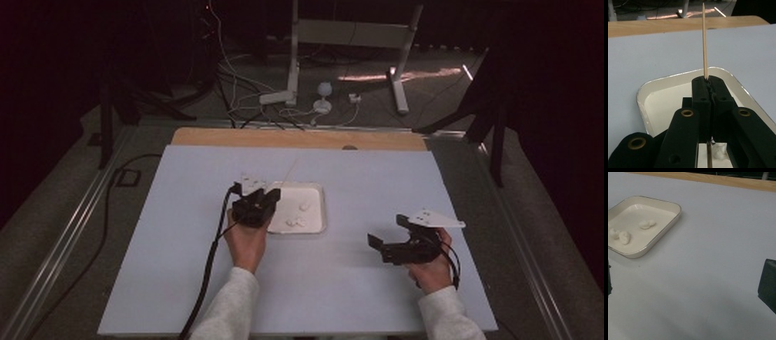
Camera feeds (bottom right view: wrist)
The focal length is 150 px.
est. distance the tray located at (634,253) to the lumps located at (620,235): 6.7 cm.
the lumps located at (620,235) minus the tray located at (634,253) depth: 3.9 cm.
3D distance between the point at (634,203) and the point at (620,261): 17.5 cm.
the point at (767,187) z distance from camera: 39.8 cm.
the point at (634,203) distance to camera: 34.0 cm.
